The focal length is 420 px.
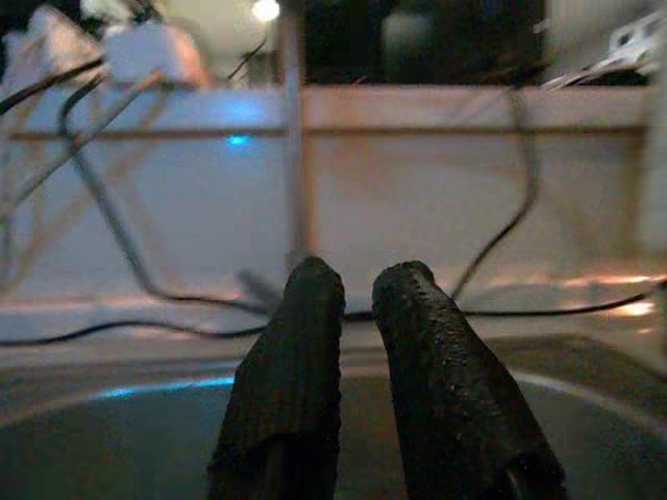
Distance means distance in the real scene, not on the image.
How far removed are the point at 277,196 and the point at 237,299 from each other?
105 mm

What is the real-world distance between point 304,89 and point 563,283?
322 mm

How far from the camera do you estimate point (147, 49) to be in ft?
1.076

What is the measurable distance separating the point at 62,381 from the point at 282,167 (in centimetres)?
24.8

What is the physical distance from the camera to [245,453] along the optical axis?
0.058 meters

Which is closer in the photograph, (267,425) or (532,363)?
(267,425)

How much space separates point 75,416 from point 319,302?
30.6 centimetres

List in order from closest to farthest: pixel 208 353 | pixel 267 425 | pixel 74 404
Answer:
1. pixel 267 425
2. pixel 74 404
3. pixel 208 353

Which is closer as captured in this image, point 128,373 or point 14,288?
point 128,373

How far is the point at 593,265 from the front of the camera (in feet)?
1.417

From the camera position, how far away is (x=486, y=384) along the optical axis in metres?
0.061

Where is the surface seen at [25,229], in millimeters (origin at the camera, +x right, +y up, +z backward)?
(-276, 13, -369)

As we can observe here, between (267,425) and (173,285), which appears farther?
(173,285)

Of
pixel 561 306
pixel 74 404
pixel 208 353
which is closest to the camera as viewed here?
pixel 74 404

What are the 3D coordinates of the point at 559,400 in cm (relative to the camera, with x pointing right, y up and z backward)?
(16.7, -11.6, -30.8)

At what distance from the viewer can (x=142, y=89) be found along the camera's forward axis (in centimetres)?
33.4

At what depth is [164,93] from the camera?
13.77 inches

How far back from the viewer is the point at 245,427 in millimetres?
60

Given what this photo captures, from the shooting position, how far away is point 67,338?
1.268ft

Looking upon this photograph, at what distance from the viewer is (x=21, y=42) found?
352 millimetres

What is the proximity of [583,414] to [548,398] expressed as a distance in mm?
24

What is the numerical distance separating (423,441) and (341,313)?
33mm

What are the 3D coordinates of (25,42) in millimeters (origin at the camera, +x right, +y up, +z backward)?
(-261, 171, -349)
